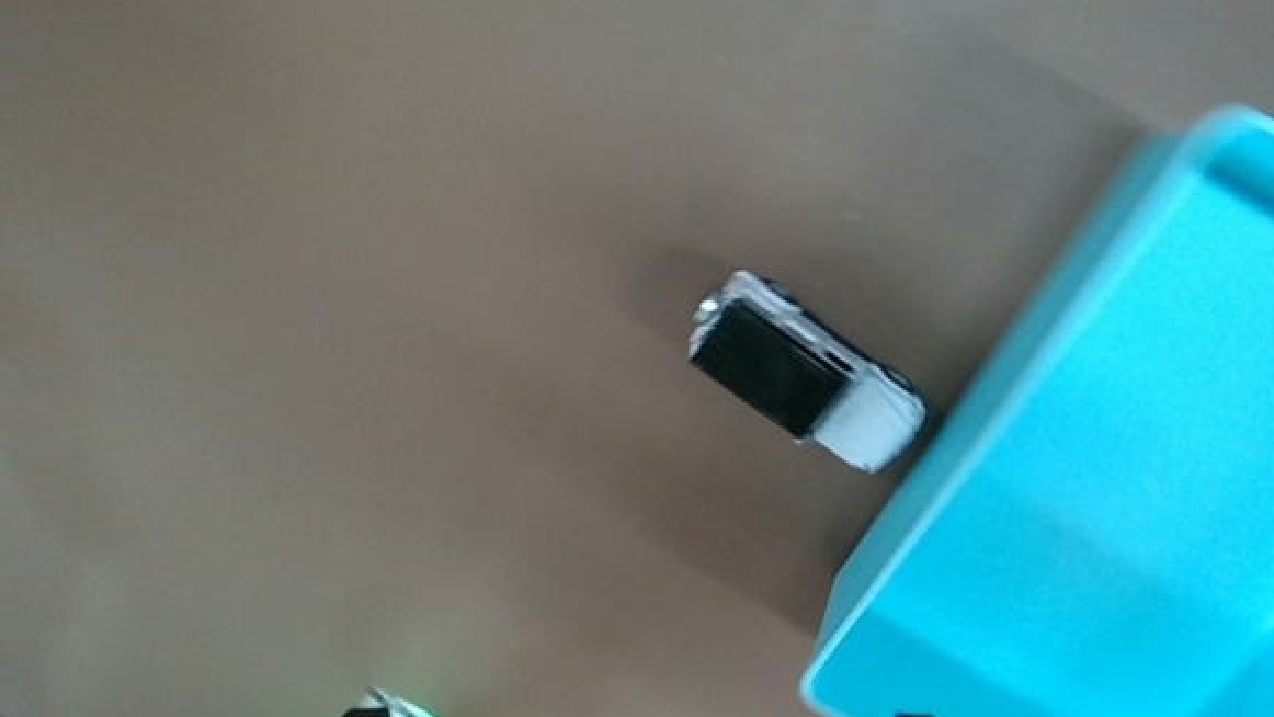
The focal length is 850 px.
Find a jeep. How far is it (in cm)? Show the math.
Position in the image: (803, 376)
Endpoints: (702, 303), (906, 448)
Size in pixels = sqrt((906 - 702)**2 + (448 - 303)**2) = 250 px
True size ~ 12.3 cm
Distance = focal length * true size / size in pixels = 850 * 12.3 / 250 = 41.8 cm
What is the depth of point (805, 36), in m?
0.41
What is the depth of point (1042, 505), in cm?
46.8
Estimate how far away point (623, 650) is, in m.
0.55
